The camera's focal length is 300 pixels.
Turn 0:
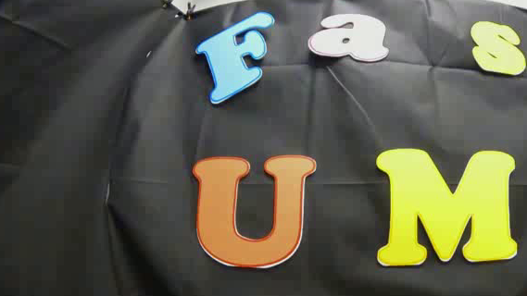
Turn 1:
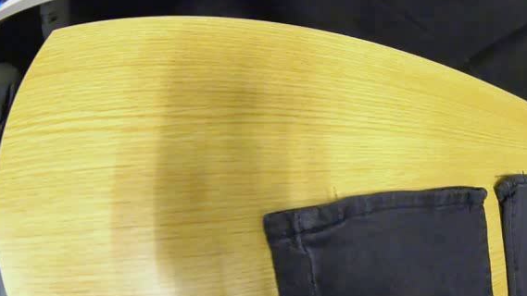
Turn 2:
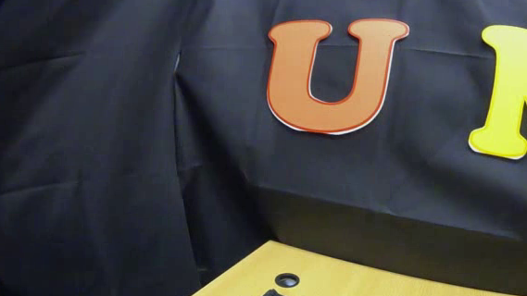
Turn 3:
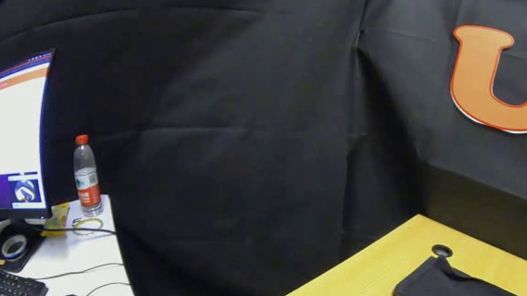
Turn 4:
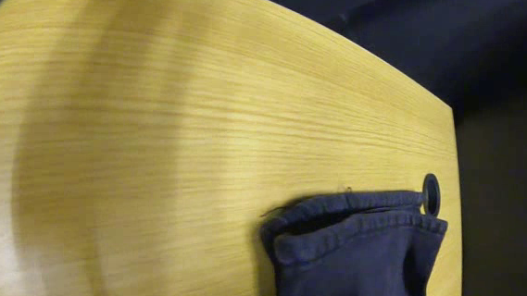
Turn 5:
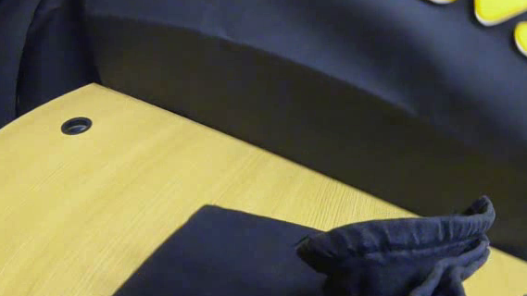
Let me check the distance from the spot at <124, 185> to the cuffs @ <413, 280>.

14.0 inches

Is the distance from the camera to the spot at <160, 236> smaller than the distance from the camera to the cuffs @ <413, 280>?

No

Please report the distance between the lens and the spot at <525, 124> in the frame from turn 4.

11.6 inches

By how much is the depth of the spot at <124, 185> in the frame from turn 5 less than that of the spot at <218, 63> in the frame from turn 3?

12.1 inches

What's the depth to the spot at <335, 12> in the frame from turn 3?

29.1 inches

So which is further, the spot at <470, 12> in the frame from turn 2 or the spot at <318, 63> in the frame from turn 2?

The spot at <318, 63> in the frame from turn 2

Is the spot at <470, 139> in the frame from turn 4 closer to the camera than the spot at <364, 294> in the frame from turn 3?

Yes

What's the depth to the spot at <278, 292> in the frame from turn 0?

24.7 inches

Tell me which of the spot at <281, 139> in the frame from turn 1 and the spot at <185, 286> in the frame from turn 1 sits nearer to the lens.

The spot at <185, 286> in the frame from turn 1

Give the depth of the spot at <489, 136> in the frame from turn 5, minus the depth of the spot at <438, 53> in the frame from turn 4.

-4.3 inches

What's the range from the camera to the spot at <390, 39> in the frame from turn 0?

30.6 inches

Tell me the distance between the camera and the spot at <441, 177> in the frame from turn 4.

13.0 inches

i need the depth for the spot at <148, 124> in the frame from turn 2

30.1 inches

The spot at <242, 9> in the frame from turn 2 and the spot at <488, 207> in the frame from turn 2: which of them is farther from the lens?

The spot at <242, 9> in the frame from turn 2

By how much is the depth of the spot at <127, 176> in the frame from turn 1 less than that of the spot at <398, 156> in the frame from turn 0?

19.5 inches

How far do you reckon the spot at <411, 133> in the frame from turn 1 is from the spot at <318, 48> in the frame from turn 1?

4.2 inches

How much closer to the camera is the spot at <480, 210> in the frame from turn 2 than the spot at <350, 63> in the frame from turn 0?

14.2 inches

